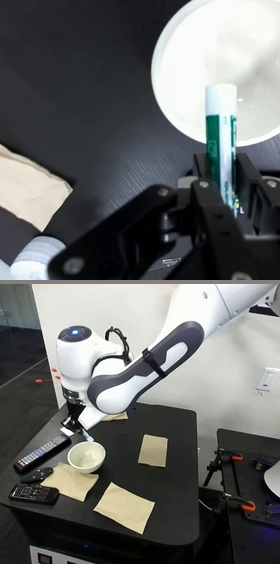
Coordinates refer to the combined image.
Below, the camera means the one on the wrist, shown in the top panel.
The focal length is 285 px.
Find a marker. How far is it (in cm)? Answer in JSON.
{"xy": [220, 132], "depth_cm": 15.2}
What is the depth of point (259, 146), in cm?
32.2
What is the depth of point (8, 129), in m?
0.34
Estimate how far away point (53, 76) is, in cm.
29.9
